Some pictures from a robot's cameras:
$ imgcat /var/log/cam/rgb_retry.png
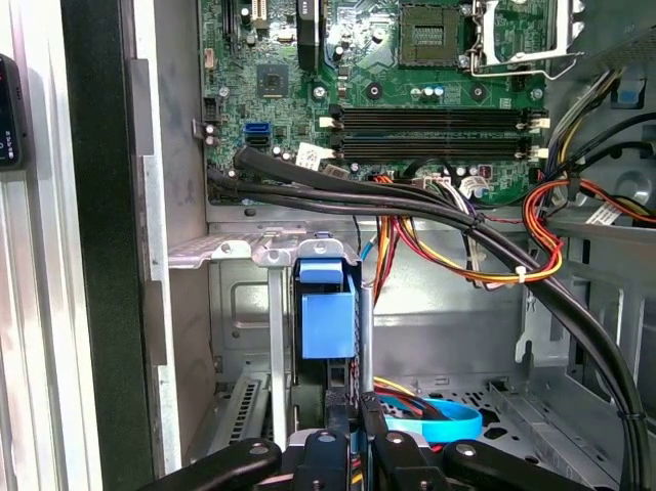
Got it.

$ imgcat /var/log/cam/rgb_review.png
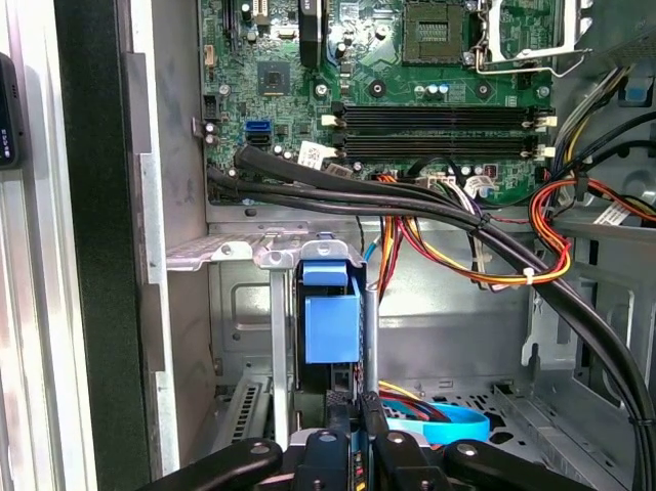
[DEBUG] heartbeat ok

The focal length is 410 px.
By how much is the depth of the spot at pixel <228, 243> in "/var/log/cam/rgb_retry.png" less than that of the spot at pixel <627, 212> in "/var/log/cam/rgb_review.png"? 10.4 cm
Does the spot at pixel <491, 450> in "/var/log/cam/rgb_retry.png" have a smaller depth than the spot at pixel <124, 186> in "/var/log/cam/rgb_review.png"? yes
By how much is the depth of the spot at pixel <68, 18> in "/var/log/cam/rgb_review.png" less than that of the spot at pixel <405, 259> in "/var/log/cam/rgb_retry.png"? 20.1 cm
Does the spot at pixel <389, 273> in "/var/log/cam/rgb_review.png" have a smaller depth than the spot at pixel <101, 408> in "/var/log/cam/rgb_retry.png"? no
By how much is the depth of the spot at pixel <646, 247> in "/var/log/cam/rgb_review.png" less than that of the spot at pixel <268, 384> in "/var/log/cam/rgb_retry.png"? 9.2 cm
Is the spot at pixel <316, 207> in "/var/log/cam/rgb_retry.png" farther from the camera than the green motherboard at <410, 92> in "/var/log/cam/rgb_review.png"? no
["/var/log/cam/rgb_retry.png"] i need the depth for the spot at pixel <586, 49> 26.2 cm
